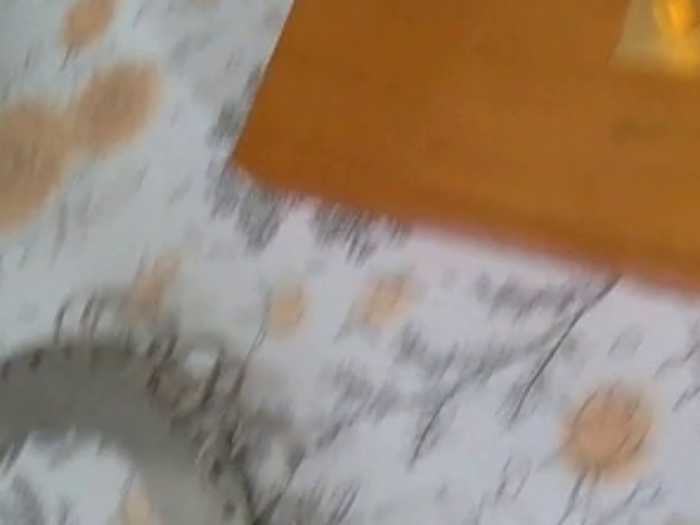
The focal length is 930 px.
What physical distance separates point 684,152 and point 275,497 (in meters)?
0.131

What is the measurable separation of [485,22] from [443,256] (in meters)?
0.059

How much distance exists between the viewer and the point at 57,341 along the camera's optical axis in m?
0.284

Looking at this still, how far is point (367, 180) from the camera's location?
23.4 centimetres

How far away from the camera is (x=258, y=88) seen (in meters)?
0.257

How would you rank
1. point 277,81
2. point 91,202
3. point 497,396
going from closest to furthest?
1. point 497,396
2. point 277,81
3. point 91,202

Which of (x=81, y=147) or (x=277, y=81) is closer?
(x=277, y=81)

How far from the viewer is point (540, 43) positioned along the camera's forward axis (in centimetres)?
22.4

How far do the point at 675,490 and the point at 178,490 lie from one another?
12.8 centimetres

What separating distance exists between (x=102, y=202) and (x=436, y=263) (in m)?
0.114

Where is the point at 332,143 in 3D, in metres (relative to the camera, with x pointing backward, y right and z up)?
(-0.242, -0.004, 0.030)

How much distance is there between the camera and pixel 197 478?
244 millimetres

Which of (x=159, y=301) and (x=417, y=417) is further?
(x=159, y=301)

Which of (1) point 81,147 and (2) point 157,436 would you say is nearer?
(2) point 157,436

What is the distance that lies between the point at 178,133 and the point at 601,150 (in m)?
0.135

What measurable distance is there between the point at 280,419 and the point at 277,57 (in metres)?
0.098

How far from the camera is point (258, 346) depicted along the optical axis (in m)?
0.252

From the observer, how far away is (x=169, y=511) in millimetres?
246

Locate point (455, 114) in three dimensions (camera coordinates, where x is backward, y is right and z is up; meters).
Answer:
(-0.228, 0.026, 0.036)

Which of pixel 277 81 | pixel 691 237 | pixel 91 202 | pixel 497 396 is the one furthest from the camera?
pixel 91 202

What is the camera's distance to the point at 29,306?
0.961ft

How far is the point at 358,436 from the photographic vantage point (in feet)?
0.759

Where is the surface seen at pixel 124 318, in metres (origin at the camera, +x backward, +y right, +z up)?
(-0.275, -0.065, -0.017)
